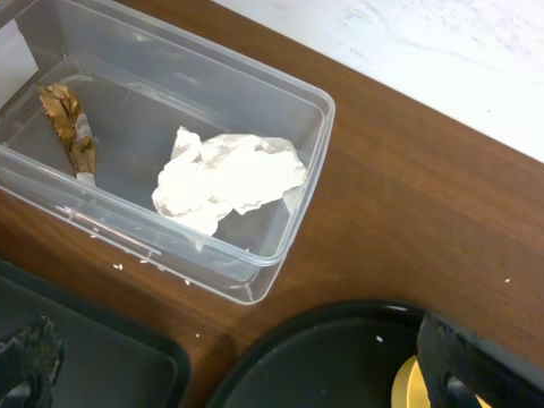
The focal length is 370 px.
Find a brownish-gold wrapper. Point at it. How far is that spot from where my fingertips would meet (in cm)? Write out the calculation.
Where the fingertips would meet: pixel (238, 335), depth ≈ 9.5 cm
Brownish-gold wrapper: pixel (61, 103), depth ≈ 38.7 cm
Forward = object depth - fingertip depth = 38.7 - 9.5 = 29.2 cm
Right of the fingertips ≈ -19.0 cm
Down from the fingertips ≈ -14.1 cm
Straight-line distance = √(forward² + right² + down²) = √(29.2² + (-19.0)² + (-14.1)²) = 37.6 cm
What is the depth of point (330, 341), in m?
0.35
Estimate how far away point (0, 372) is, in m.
0.07
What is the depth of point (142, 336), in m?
0.32
